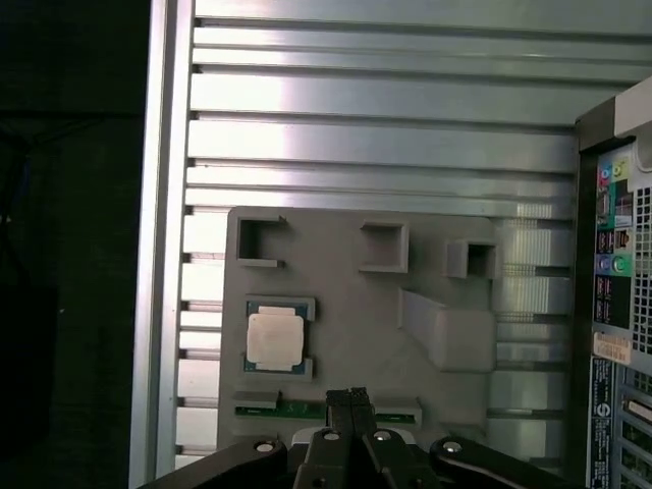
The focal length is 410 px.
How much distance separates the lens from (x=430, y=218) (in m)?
0.331

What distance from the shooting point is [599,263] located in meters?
0.313

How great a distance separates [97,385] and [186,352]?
103.6 centimetres

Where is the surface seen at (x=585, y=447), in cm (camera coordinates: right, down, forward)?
(20.8, 15.9, 31.9)

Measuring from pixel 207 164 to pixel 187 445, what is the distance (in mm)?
236

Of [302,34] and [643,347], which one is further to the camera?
[302,34]

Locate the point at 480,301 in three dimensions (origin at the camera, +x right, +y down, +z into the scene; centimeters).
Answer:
(12.8, 4.3, 32.9)

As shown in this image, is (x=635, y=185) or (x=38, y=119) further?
(x=38, y=119)

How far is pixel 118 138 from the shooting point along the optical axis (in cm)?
118.0

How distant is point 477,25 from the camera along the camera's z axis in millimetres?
338

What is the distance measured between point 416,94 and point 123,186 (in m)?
1.074

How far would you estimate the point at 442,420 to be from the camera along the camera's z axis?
32.7cm

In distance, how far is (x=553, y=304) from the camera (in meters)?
0.335

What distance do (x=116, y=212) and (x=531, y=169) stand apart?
115.1 cm

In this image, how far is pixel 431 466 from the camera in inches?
4.24

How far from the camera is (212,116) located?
1.116ft

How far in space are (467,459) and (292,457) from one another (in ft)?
0.150

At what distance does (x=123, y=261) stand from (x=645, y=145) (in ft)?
3.983

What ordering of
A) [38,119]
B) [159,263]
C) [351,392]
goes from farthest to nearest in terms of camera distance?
[38,119], [159,263], [351,392]

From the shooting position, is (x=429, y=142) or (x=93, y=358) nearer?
(x=429, y=142)

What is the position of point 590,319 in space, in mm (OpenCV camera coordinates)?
(211, 56, 317)

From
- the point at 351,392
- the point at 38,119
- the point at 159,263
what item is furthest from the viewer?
the point at 38,119

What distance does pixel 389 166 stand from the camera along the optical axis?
33.8 centimetres
